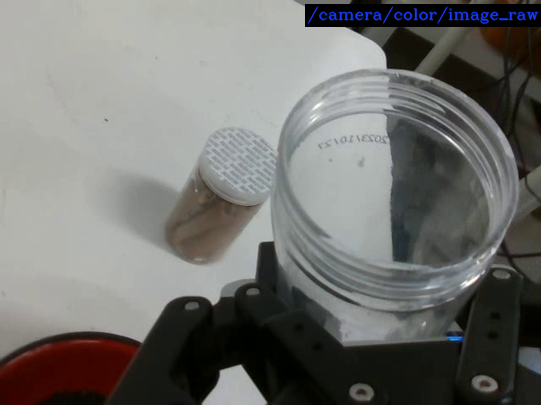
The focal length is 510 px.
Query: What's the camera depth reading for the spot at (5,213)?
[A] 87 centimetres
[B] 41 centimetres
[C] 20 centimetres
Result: B
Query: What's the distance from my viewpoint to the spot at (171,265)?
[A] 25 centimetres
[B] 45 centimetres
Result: B
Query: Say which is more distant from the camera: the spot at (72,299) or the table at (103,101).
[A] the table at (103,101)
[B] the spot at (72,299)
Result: A
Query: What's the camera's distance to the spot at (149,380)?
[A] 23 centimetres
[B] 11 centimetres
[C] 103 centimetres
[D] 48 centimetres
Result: B
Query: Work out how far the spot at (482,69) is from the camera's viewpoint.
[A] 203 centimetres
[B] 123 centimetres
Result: B
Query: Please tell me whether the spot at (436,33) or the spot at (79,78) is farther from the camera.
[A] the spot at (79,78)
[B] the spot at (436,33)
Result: B
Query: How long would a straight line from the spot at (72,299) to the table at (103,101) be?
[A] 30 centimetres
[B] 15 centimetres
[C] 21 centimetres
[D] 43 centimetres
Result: C
